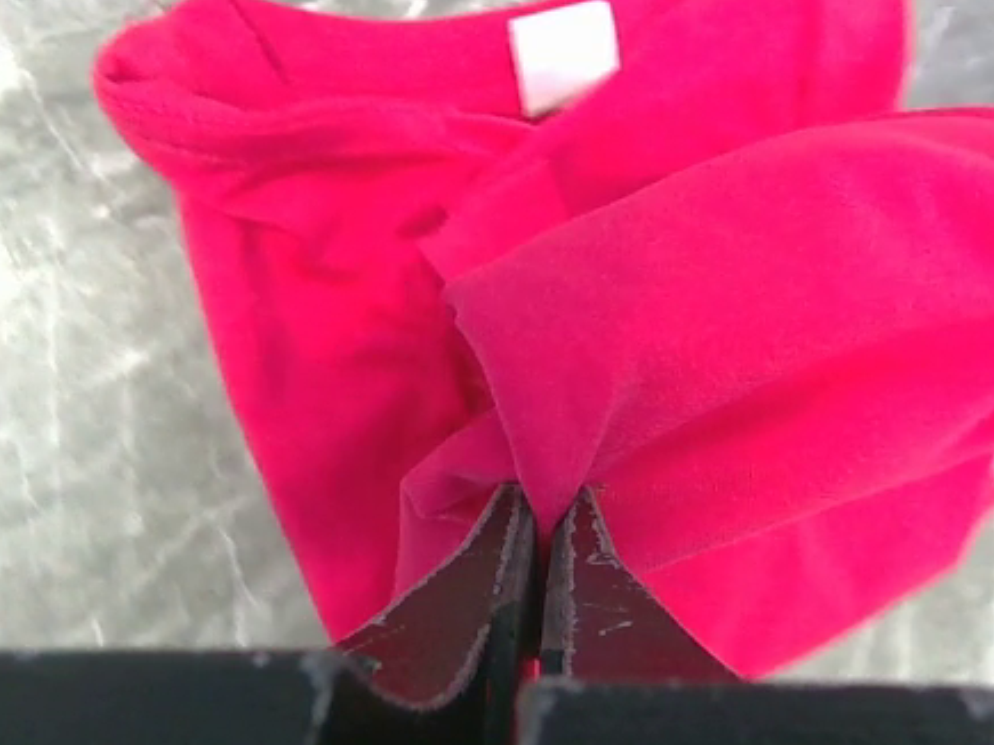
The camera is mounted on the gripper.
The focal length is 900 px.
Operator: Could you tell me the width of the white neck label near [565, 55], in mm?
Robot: 27 mm
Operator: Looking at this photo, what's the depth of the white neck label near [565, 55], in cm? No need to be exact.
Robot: 23 cm
